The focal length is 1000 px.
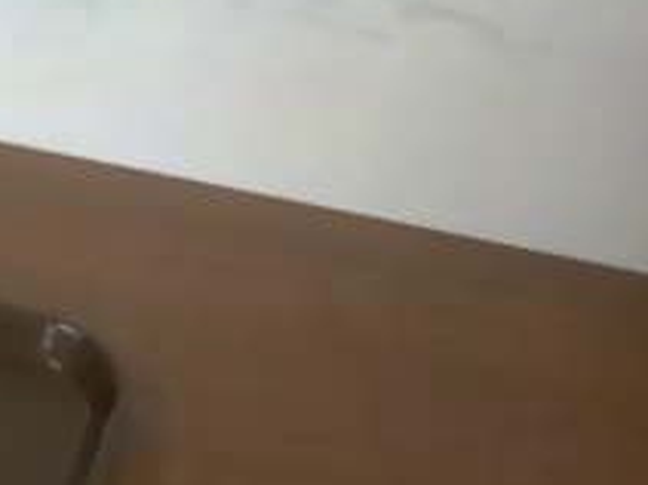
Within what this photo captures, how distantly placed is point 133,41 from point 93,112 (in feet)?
0.17

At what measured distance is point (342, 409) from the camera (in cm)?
45.2

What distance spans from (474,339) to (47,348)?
234 mm

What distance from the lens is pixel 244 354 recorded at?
472mm

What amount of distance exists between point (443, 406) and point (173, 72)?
26.9cm

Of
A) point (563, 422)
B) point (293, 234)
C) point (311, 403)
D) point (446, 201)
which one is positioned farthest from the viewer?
point (446, 201)

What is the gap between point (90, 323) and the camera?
46.2 cm

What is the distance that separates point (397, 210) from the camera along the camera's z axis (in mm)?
658

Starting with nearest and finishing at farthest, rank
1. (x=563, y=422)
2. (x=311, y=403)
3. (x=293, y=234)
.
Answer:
(x=311, y=403) < (x=563, y=422) < (x=293, y=234)

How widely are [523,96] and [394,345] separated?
198 mm

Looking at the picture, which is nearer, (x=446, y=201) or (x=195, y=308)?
(x=195, y=308)

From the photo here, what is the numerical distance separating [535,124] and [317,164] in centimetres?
13.4

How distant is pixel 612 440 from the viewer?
49.2cm

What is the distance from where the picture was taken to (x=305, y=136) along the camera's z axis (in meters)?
0.63

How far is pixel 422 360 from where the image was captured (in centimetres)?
51.0

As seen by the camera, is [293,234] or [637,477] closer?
[637,477]

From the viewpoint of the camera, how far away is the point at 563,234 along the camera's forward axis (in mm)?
671

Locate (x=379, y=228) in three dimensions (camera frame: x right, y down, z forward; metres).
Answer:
(0.032, -0.008, 0.644)

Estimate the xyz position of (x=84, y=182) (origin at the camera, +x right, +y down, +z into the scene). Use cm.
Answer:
(-14.7, -3.7, 59.7)

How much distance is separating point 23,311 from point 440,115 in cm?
31.0

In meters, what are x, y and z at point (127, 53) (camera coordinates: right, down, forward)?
(-0.122, -0.116, 0.604)

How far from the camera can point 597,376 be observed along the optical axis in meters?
0.54
